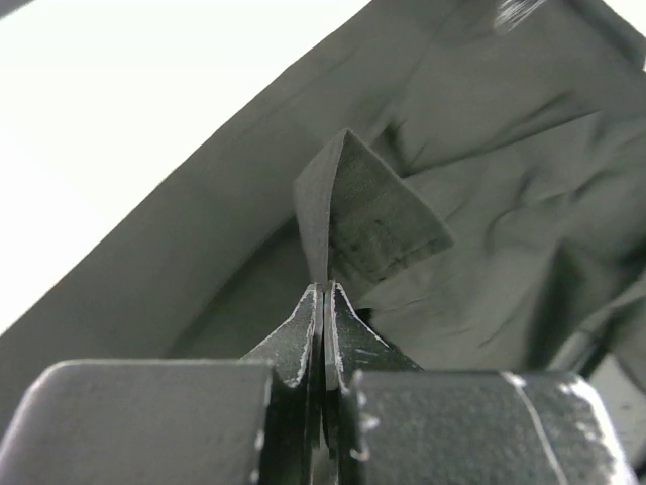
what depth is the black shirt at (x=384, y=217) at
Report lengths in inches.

The black shirt at (x=384, y=217) sits about 7.5 inches away.

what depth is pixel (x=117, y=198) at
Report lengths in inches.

Pixel (x=117, y=198) sits about 11.3 inches away.

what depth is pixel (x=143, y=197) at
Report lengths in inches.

Pixel (x=143, y=197) sits about 11.5 inches away.

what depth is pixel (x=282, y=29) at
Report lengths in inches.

Pixel (x=282, y=29) sits about 12.8 inches away.

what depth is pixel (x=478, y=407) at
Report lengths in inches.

Pixel (x=478, y=407) sits about 1.2 inches away.

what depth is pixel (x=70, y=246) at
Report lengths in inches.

Pixel (x=70, y=246) sits about 11.0 inches away.

